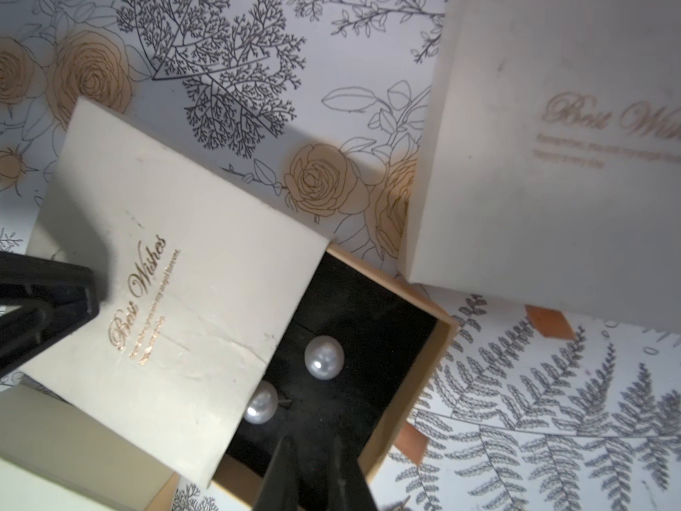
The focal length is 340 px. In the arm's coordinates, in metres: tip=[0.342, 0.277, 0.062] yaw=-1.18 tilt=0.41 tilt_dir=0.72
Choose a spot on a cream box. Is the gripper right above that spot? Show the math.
Cream box: pixel (40, 488)
Spot straight below the gripper: (322, 404)
Error right in the picture ≈ -0.104 m
Error up in the picture ≈ -0.032 m
Picture right, in the arm's axes = (cos(yaw), sin(yaw)) = (cos(-1.18), sin(-1.18)) = (0.381, -0.925)
Picture up, in the arm's axes = (-sin(yaw), cos(yaw)) = (0.925, 0.381)
Move = error right · picture right + error up · picture up = -0.104 · (0.381, -0.925) + (-0.032) · (0.925, 0.381) = (-0.069, 0.084) m
Goal = tip + move = (0.342, 0.277) + (-0.069, 0.084) = (0.273, 0.361) m
Length of the move = √((-0.069)² + 0.084²) = 0.109 m
Lined up (within 0.02 m)? 0.109 ≥ 0.02, so no
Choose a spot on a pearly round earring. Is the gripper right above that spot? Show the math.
Pearly round earring: pixel (323, 350)
Spot straight below the gripper: (322, 404)
Error right in the picture ≈ 0.001 m
Error up in the picture ≈ 0.020 m
Picture right, in the arm's axes = (cos(yaw), sin(yaw)) = (cos(-1.18), sin(-1.18)) = (0.381, -0.925)
Picture up, in the arm's axes = (-sin(yaw), cos(yaw)) = (0.925, 0.381)
Move = error right · picture right + error up · picture up = 0.001 · (0.381, -0.925) + 0.020 · (0.925, 0.381) = (0.019, 0.007) m
Goal = tip + move = (0.342, 0.277) + (0.019, 0.007) = (0.361, 0.284) m
Length of the move = √(0.019² + 0.007²) = 0.02025 m
Lined up (within 0.02 m)? 0.02025 ≥ 0.02, so no
